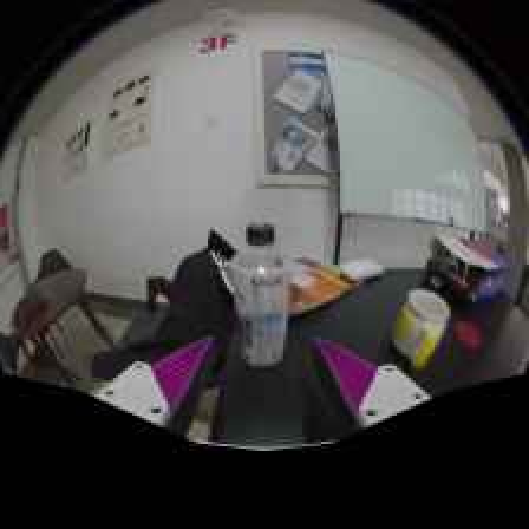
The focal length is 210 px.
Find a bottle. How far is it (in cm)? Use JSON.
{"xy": [260, 277], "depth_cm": 20.5}
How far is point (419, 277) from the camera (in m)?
0.489
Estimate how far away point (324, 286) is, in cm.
46.1
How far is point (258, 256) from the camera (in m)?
0.222
